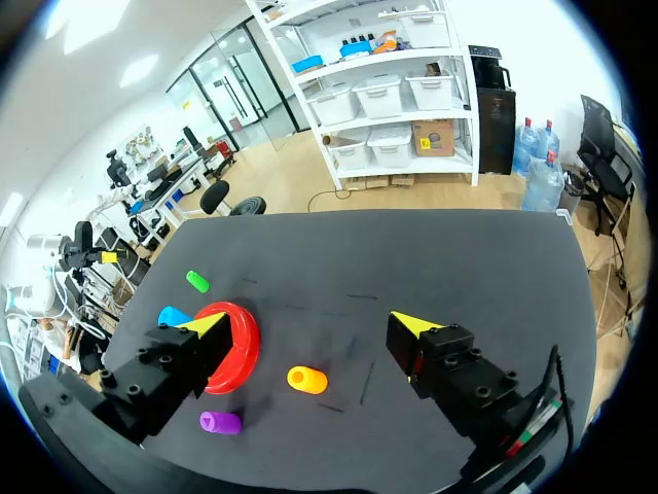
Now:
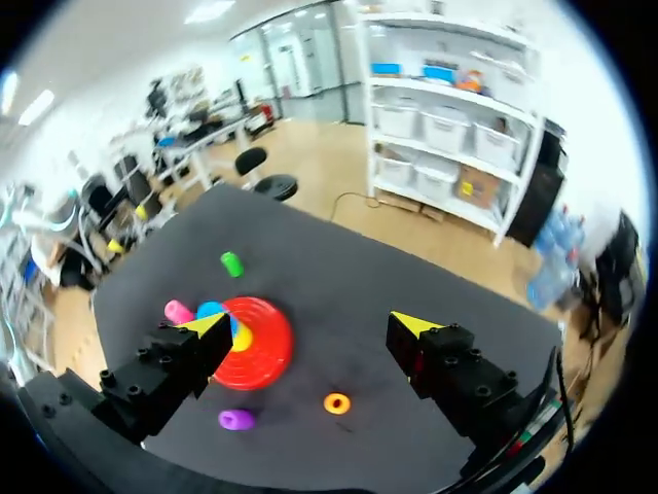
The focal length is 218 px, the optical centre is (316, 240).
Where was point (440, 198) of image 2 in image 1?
[403, 163]
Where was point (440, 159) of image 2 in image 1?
[389, 126]
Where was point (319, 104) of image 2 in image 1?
[268, 124]
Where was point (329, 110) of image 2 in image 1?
[279, 126]
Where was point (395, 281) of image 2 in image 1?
[347, 240]
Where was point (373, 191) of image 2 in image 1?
[340, 183]
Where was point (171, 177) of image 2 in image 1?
[154, 240]
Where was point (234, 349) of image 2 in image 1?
hidden
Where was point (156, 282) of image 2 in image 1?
[148, 323]
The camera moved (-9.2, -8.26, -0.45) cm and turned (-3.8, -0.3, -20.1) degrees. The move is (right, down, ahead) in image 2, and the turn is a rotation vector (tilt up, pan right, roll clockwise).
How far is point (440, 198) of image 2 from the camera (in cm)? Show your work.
In image 1: (403, 163)
Lens distortion: too large to triangulate
Depth ≈ 134.3 cm
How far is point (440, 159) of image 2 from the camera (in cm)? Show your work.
In image 1: (389, 126)
Lens distortion: too large to triangulate
Depth ≈ 133.5 cm
